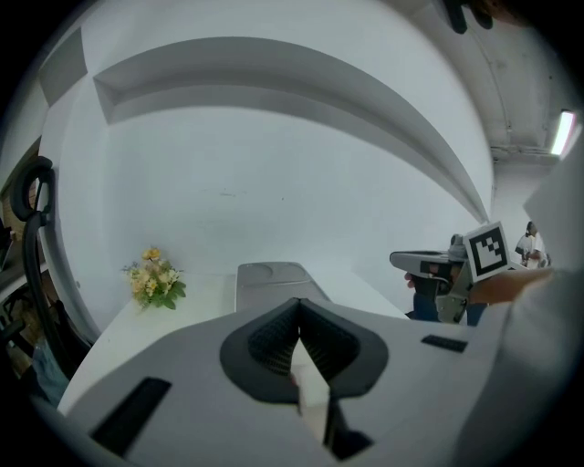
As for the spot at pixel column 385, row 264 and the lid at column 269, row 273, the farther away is the spot at pixel column 385, row 264.
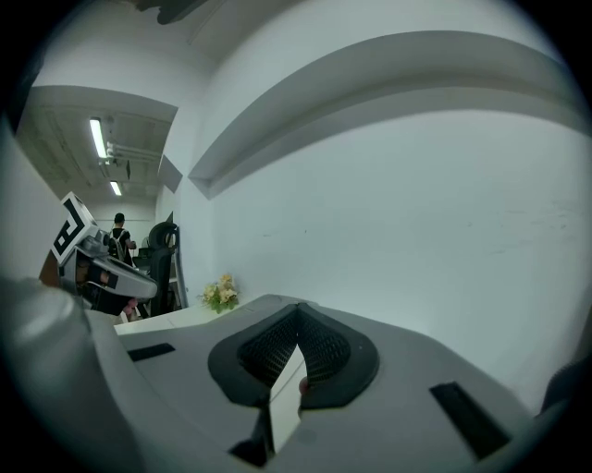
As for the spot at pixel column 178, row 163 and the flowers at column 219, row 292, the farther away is the spot at pixel column 178, row 163.
